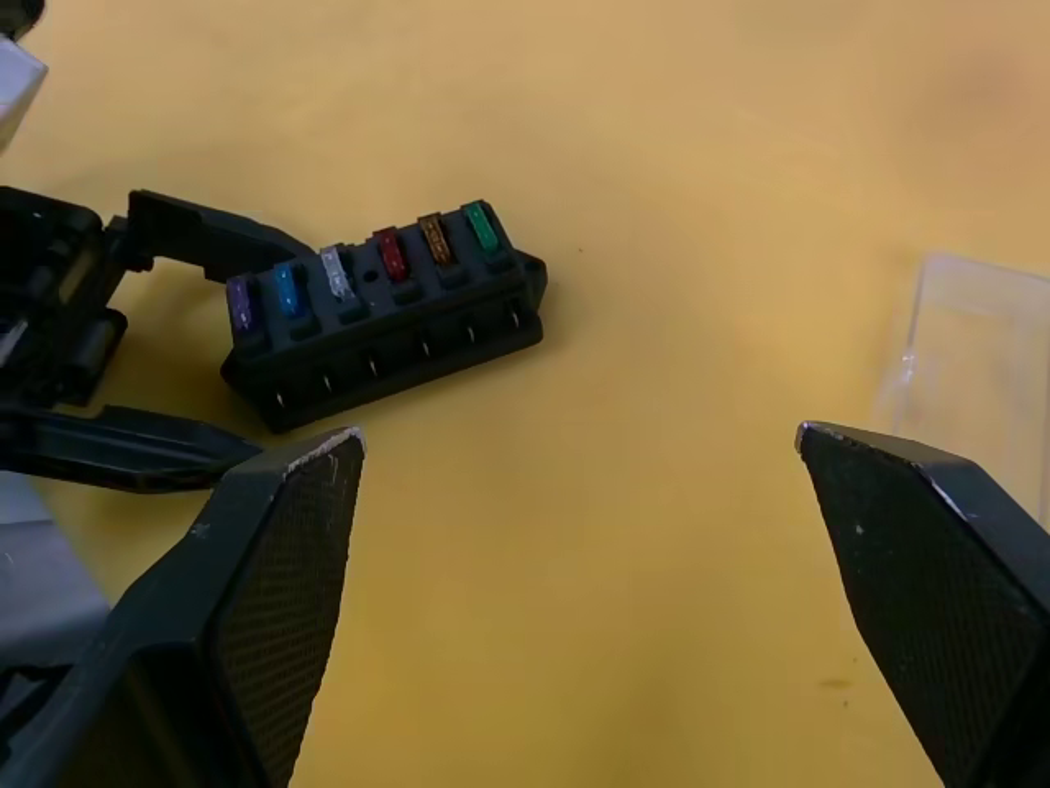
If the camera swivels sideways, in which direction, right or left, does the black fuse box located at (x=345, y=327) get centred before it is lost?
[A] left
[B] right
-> A
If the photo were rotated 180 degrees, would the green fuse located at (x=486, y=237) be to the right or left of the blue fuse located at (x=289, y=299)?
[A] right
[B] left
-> B
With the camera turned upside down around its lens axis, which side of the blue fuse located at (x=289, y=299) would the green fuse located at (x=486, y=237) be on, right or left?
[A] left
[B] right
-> A
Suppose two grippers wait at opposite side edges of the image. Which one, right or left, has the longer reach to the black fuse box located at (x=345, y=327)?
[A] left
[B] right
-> B
